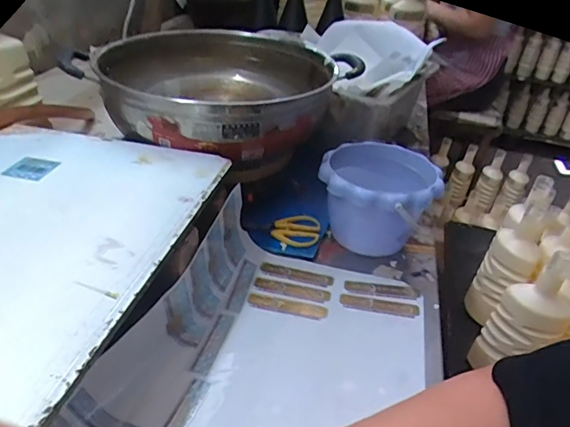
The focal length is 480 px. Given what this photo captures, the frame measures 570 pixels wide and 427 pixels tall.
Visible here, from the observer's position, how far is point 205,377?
0.474 metres

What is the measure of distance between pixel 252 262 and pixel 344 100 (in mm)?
328

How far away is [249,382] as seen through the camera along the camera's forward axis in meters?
0.468

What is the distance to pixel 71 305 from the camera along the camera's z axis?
1.205ft

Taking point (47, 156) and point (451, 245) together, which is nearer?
point (47, 156)

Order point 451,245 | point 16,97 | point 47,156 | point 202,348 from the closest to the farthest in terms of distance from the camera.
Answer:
1. point 202,348
2. point 47,156
3. point 16,97
4. point 451,245

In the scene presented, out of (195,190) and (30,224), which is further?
(195,190)

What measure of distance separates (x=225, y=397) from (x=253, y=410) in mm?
30

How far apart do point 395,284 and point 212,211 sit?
0.254 metres

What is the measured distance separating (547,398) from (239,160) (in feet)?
1.362

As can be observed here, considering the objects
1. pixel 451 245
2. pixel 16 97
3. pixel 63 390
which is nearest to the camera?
pixel 63 390

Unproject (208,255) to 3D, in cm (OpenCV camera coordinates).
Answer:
(-8.3, 4.6, 52.8)

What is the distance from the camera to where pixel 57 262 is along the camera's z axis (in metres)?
0.405

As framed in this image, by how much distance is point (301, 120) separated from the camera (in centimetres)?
59.9

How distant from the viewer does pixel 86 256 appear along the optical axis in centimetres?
41.4

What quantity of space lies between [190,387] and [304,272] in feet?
0.702

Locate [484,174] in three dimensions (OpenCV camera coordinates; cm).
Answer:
(87.2, -17.2, 211.6)

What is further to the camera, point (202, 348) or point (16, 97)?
point (16, 97)

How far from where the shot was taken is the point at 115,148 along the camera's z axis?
581mm

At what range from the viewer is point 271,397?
45.6 cm

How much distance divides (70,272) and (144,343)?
0.098 m

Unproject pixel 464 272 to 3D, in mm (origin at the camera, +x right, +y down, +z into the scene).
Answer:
(442, 146, 1193)

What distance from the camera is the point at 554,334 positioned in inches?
29.26
